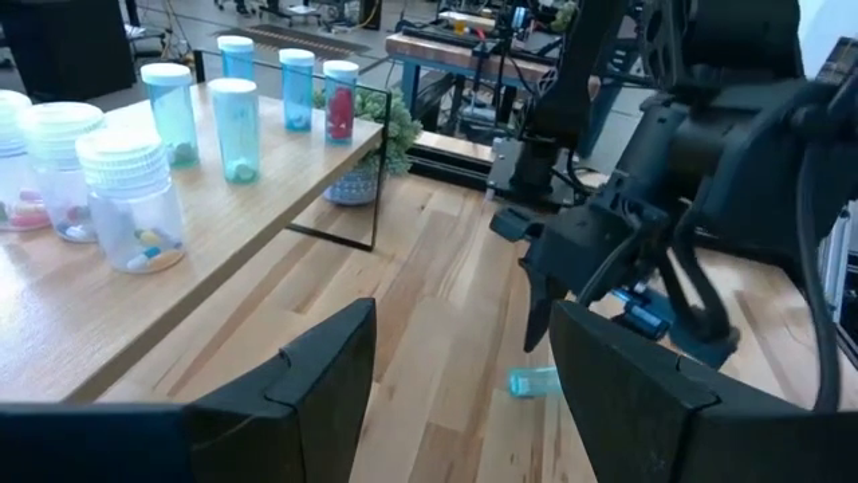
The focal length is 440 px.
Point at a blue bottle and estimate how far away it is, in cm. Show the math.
Position in the image: (296, 59)
Edges: (296, 50), (296, 130)
Apparent size = 130 - 50 = 80 px
True size ≈ 6.4 cm
Depth = focal length * true size / apparent size = 440 * 6.4 / 80 = 35.2 cm
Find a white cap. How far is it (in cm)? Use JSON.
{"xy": [165, 74], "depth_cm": 26.3}
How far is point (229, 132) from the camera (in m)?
0.27
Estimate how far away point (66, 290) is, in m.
0.19
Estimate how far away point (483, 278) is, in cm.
48.1
